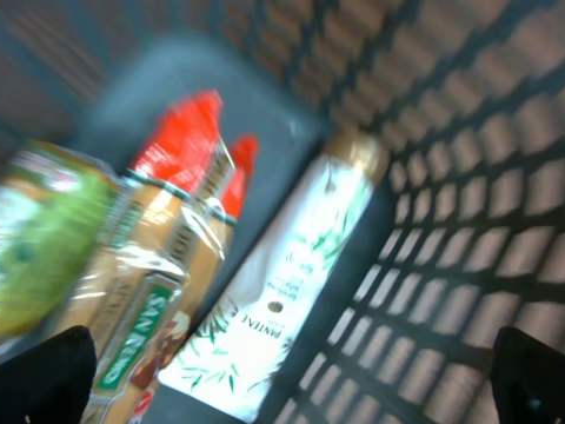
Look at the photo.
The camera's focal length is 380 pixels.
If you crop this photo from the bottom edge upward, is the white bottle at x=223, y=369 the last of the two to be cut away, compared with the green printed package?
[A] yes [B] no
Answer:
B
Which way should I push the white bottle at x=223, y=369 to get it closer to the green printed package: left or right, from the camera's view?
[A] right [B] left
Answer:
B
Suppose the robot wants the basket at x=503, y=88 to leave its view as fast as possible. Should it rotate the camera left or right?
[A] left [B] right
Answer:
A
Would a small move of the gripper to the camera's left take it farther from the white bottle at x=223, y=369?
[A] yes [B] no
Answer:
B
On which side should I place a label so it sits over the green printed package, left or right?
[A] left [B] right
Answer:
A
